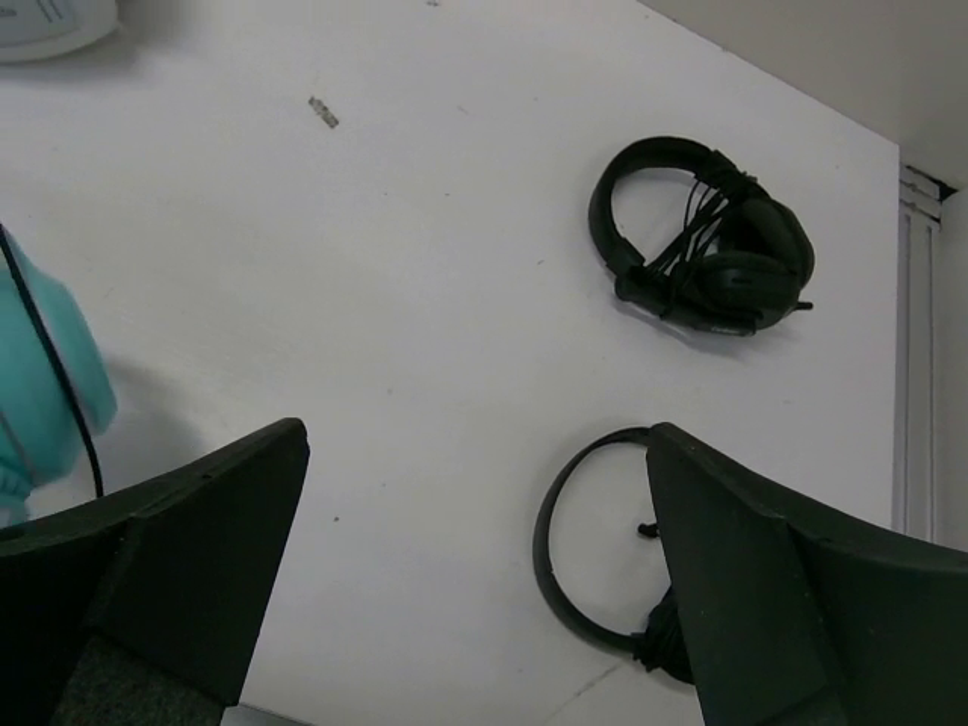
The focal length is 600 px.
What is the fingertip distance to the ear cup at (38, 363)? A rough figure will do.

about 6 inches

